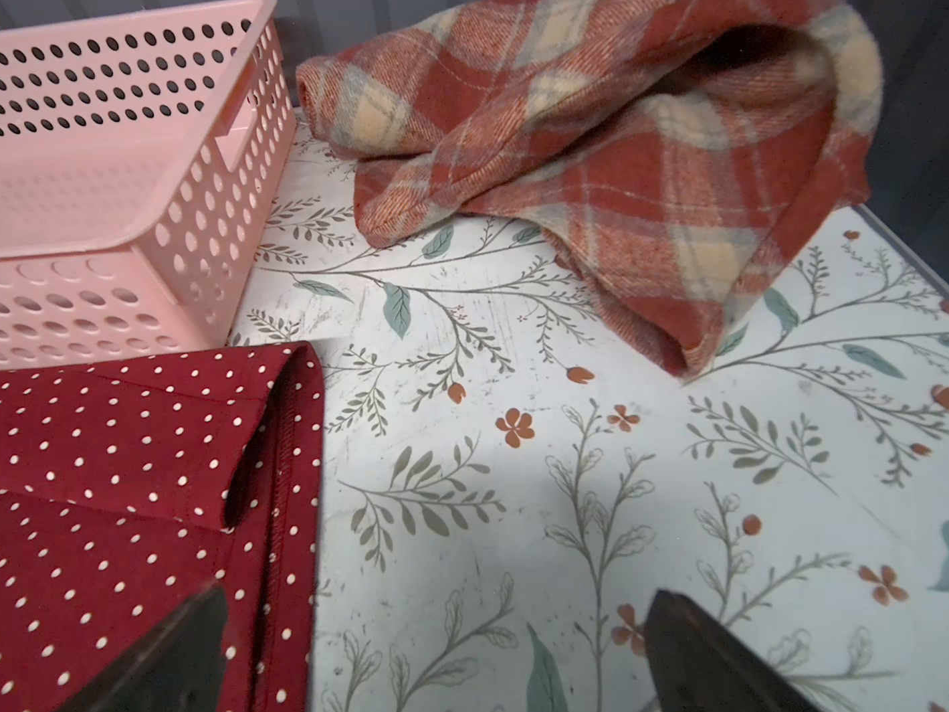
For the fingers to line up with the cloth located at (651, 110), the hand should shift 4 in right.
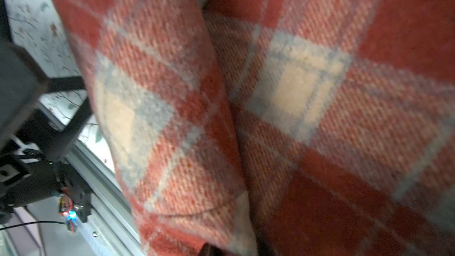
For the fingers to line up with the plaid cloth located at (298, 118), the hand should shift 1 in right.
